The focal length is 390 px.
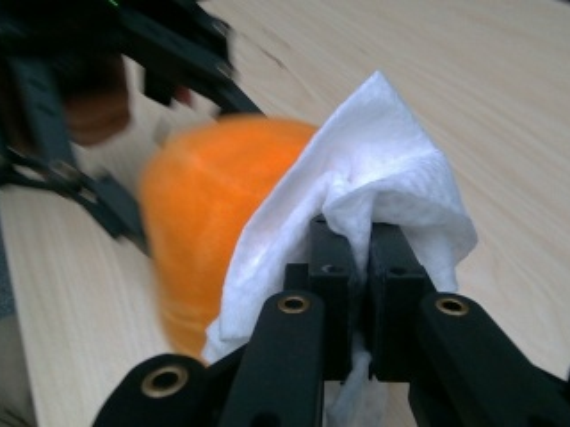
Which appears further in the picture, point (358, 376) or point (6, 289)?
point (6, 289)

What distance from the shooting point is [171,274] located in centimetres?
13.6

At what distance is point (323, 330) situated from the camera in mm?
63

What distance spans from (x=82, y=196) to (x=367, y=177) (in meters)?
0.107

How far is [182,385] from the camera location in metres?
0.056

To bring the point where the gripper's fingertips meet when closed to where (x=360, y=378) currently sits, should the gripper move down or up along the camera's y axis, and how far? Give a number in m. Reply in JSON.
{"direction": "down", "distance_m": 0.028}

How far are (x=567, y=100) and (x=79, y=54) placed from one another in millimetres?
359

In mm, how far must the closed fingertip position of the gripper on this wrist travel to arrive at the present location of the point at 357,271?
25

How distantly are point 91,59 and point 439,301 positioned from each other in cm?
17.4

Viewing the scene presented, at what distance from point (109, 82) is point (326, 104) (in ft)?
0.626

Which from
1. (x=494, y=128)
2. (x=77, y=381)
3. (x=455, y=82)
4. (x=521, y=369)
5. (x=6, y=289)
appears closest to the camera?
(x=521, y=369)

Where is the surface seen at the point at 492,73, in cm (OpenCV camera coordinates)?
(19.3, -13.0, 34.6)

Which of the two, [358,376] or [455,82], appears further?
[455,82]

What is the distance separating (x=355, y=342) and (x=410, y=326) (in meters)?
0.014

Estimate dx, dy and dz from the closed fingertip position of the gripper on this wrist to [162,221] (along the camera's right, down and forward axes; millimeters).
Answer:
(-58, -4, 23)

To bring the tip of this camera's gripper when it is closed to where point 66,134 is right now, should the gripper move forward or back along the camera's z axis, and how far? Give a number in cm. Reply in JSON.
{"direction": "forward", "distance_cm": 3.6}

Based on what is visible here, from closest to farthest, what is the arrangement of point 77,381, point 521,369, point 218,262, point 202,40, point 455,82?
point 521,369 < point 218,262 < point 202,40 < point 77,381 < point 455,82

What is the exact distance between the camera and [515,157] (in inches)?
10.86

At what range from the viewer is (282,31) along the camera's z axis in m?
0.430

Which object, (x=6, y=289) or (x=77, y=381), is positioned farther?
(x=6, y=289)

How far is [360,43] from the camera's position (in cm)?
39.9

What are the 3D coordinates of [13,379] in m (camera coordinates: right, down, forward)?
(-0.196, 0.121, 0.293)

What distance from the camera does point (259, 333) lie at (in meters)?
0.063

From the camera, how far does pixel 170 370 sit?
0.192 ft

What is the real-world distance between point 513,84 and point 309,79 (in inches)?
7.31

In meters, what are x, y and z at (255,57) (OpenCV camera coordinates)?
(-0.029, -0.159, 0.398)

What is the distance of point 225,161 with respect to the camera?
0.400 ft
